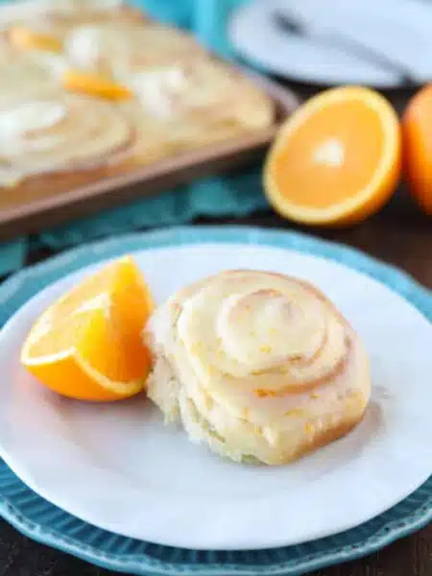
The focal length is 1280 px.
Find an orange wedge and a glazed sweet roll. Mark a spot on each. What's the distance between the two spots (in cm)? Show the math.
Orange wedge: pixel (94, 337), depth ≈ 52.9 cm
Glazed sweet roll: pixel (256, 367), depth ≈ 50.4 cm
Offset across the image ≈ 6.7 cm
Depth offset = 52.9 - 50.4 = 2.5 cm
Straight-line distance = √(offset across the image² + depth offset²) = √(6.7² + 2.5²) = 7.2 cm
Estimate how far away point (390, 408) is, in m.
0.532
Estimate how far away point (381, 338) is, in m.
0.573
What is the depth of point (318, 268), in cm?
62.0
